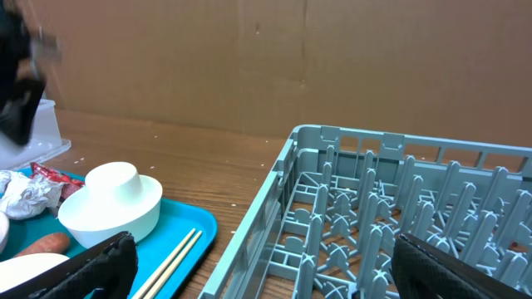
Rotate the picture 90 degrees clockwise: which edge, bottom or top, is the white tissue at pixel x=32, y=194 now closer to?
top

A card covers exactly one half of the image, right or left. Which half must it be if the bowl at pixel x=113, y=207 is hidden?
left

Which way must the camera pan, left or right, for the white tissue at pixel x=32, y=194 to leave the frame without ever passing the middle?
right

If a curtain were drawn across the photo starting from the right edge, would the bowl at pixel x=113, y=207 be hidden before the centre is?
no

